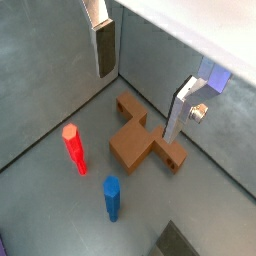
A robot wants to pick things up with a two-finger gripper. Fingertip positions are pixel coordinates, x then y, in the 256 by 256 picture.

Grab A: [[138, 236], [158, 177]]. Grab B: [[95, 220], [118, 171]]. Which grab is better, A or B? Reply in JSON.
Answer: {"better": "B", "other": "misses"}

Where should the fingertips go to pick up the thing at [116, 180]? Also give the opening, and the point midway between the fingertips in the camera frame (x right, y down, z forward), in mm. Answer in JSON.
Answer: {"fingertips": [[97, 201], [127, 193]], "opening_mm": 43, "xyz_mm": [-17, 72, 219]}

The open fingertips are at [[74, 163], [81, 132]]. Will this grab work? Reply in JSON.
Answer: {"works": true}

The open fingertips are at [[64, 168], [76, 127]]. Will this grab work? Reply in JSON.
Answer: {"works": true}

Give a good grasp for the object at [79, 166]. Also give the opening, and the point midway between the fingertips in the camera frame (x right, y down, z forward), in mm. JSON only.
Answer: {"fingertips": [[61, 154], [87, 139]], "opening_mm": 45, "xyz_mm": [-82, 22, 257]}

